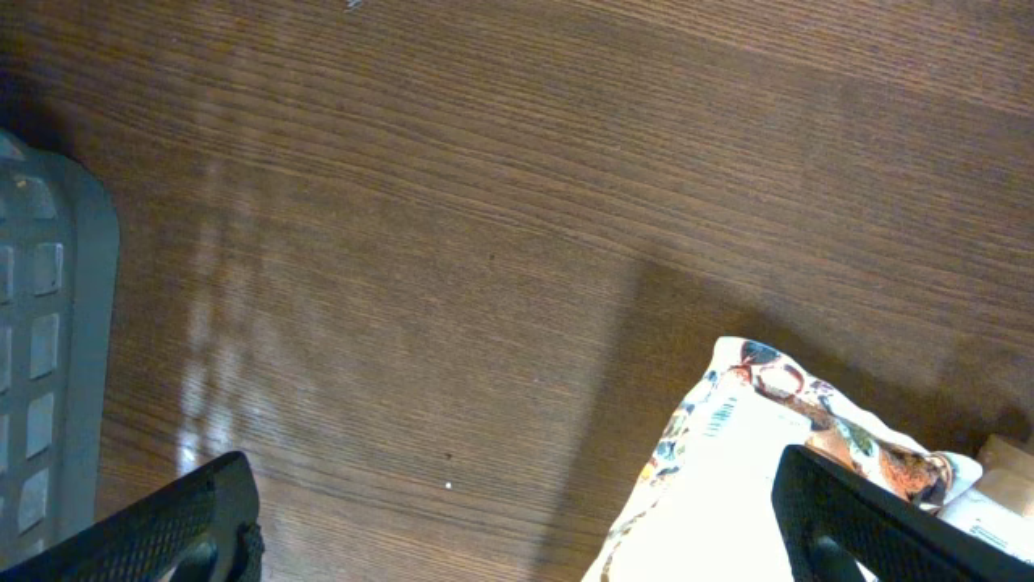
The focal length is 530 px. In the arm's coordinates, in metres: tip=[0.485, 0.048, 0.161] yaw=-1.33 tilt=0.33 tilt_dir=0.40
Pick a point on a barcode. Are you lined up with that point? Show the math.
Barcode: at (719, 417)
Where the gripper would land: (535, 317)
Offset right in the picture ≈ 0.087 m
Offset up in the picture ≈ -0.043 m
Picture right, in the arm's axes = (cos(yaw), sin(yaw)) = (cos(-1.33), sin(-1.33)) = (0.238, -0.971)
Picture up, in the arm's axes = (-sin(yaw), cos(yaw)) = (0.971, 0.238)
Move = offset right · picture right + offset up · picture up = 0.087 · (0.238, -0.971) + (-0.043) · (0.971, 0.238) = (-0.021, -0.095) m
New position = tip + move = (0.485, 0.048) + (-0.021, -0.095) = (0.464, -0.047) m
Length of the move = √((-0.021)² + (-0.095)²) = 0.097 m
Lined up (within 0.02 m)? 0.097 ≥ 0.02, so no
